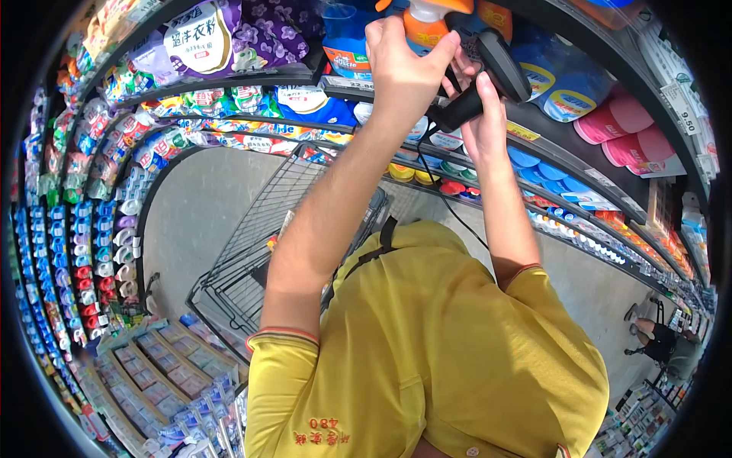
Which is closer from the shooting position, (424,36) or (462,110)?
(424,36)

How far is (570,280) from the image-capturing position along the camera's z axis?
4.416ft

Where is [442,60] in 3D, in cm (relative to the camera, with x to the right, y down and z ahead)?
(7.4, -16.9, 17.8)

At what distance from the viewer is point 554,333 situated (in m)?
0.177

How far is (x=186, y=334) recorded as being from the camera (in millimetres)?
1338

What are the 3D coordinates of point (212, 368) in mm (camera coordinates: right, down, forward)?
(-1068, 948, 1142)

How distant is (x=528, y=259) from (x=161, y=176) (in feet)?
9.203

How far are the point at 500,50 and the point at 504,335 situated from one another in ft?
0.964

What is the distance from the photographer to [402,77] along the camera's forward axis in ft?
0.602

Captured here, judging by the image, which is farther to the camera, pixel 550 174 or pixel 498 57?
pixel 550 174

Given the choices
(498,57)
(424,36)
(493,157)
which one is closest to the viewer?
(498,57)

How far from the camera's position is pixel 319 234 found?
247 mm

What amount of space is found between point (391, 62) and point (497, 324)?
289 mm

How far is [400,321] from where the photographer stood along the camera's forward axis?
259 mm

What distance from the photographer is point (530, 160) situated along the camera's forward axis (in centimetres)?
44.8

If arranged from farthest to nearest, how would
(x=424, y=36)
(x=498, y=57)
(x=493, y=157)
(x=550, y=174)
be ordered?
(x=550, y=174) > (x=493, y=157) > (x=424, y=36) > (x=498, y=57)

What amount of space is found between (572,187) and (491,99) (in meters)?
0.490

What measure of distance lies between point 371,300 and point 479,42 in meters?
0.348

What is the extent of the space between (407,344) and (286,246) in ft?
0.562

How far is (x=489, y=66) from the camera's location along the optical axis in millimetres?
180

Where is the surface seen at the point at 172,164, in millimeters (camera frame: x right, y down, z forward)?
(-1903, -652, 1623)

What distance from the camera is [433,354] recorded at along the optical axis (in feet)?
0.665
